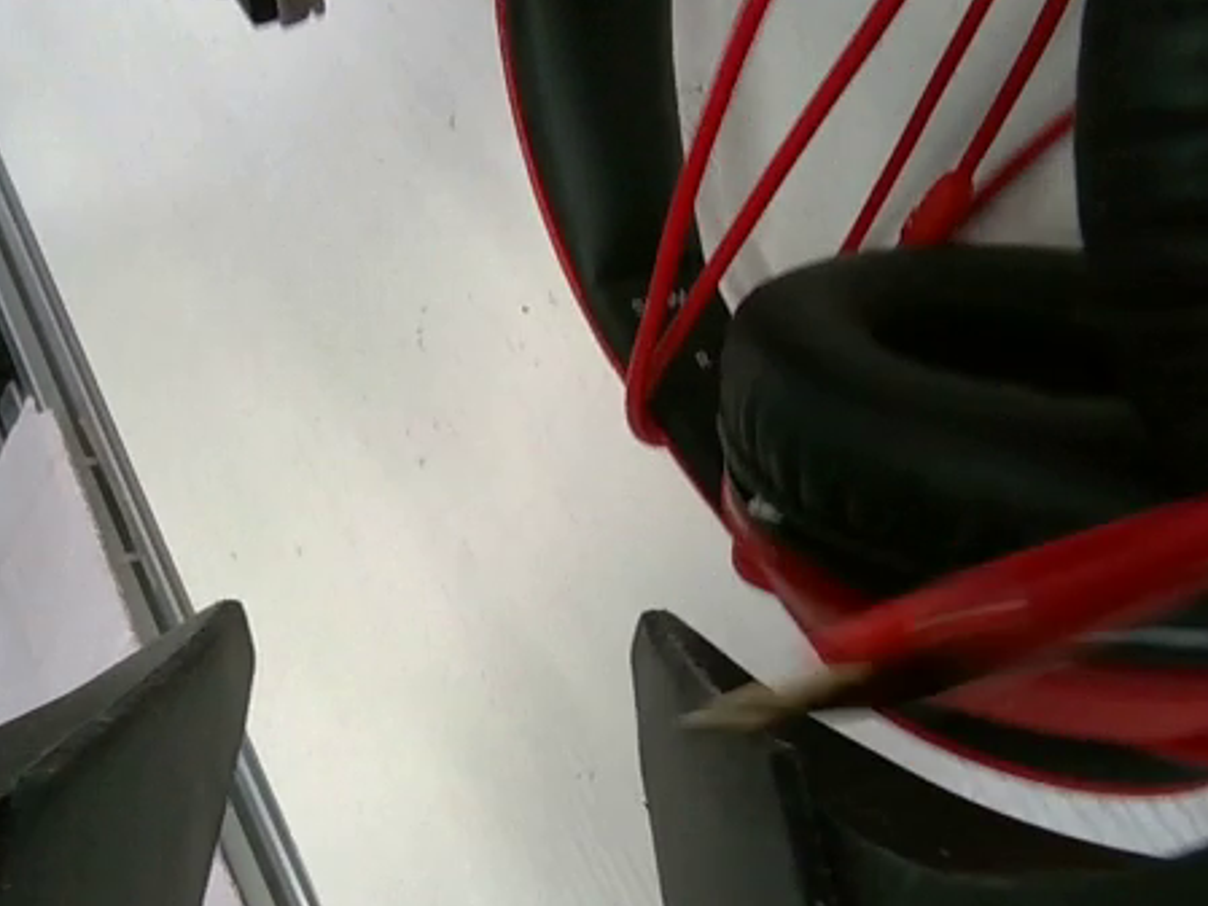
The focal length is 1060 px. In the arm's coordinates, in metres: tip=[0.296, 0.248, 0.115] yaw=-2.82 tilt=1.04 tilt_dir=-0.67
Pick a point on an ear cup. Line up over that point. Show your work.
Ear cup: pixel (1198, 84)
Spot straight below the gripper: (774, 573)
Error right in the image: about 0.086 m
Error up in the image: about 0.061 m
Image right, in the arm's axes = (cos(yaw), sin(yaw)) = (cos(-2.82), sin(-2.82)) = (-0.949, -0.316)
Image up, in the arm's axes = (-sin(yaw), cos(yaw)) = (0.316, -0.949)
Move = error right * image right + error up * image up = 0.086 * (-0.949, -0.316) + 0.061 * (0.316, -0.949) = (-0.062, -0.085) m
Goal = tip + move = (0.296, 0.248) + (-0.062, -0.085) = (0.234, 0.163) m
Distance to move = sqrt((-0.062)^2 + (-0.085)^2) = 0.105 m
Lined up before the move (within 0.02 m)? 0.105 >= 0.02, so no
